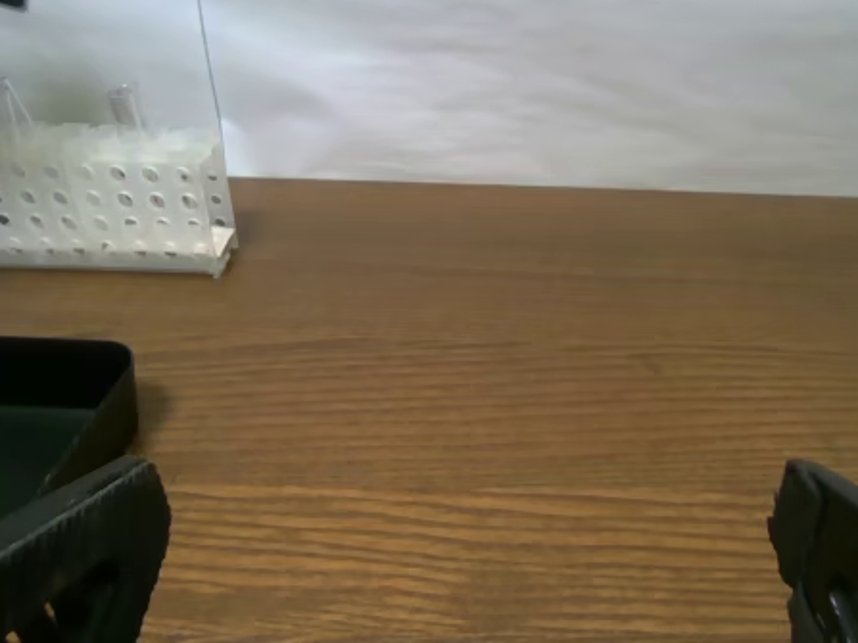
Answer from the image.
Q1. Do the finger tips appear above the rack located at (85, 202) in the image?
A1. no

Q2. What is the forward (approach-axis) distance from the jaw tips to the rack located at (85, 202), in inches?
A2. 13.2 in

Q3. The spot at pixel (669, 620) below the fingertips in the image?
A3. yes

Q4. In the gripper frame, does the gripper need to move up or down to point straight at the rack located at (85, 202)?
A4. down

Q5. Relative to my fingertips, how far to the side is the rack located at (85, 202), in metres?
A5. left: 0.271 m

